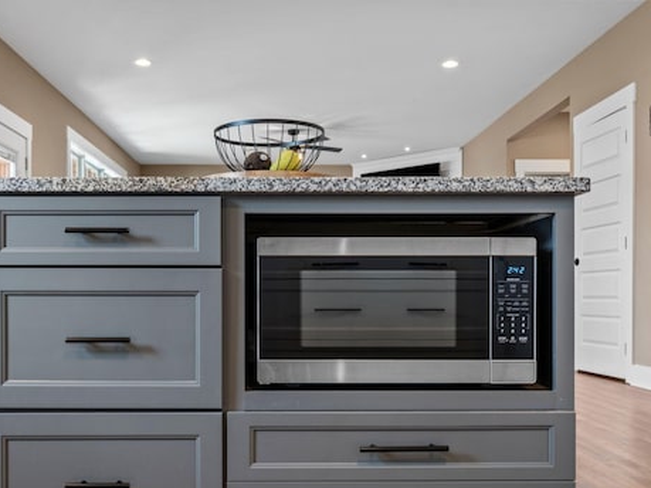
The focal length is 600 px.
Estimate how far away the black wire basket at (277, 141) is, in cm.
171.4
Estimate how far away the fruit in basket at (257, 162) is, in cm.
165.1
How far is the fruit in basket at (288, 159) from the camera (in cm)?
171.4
